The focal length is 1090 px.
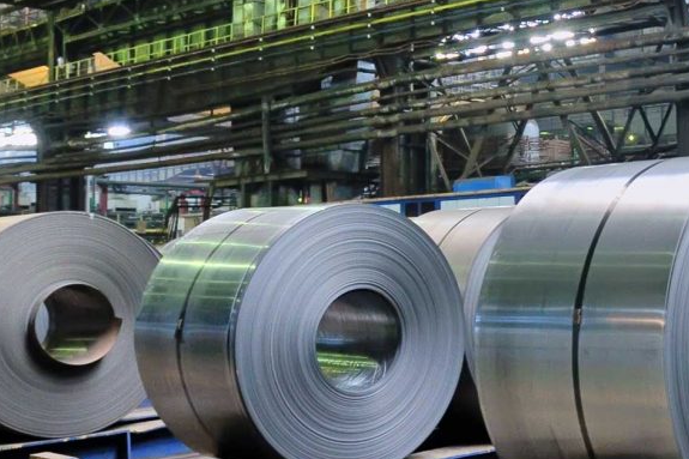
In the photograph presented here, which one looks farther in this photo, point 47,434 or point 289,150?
point 289,150

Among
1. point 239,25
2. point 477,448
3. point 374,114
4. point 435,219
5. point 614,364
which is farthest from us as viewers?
point 239,25

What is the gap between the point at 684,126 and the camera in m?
14.5

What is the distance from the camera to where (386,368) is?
18.5 feet

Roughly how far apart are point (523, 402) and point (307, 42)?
1437cm

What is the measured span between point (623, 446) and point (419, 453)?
278cm

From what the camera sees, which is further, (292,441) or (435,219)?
(435,219)

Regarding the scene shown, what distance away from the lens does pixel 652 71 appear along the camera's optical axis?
13945 mm

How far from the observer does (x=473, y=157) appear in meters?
18.0

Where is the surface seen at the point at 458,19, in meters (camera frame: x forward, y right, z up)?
(15.63, 1.66, 3.04)

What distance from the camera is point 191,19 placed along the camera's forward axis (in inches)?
915

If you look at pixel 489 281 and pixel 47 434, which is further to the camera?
pixel 47 434

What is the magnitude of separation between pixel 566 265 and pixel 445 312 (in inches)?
89.1

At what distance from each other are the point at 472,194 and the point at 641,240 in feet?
31.1

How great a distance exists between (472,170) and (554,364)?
14656 mm

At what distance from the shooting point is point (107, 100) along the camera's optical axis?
2172 cm

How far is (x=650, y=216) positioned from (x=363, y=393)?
7.28ft

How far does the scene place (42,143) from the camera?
23.4 metres

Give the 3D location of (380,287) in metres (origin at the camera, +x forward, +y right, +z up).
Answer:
(5.65, 0.19, -0.30)

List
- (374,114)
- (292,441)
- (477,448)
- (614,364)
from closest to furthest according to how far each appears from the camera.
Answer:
(614,364) < (292,441) < (477,448) < (374,114)

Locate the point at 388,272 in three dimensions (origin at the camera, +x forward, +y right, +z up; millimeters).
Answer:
(5702, 236, -226)

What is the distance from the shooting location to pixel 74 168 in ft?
72.3

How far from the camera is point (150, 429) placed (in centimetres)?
706
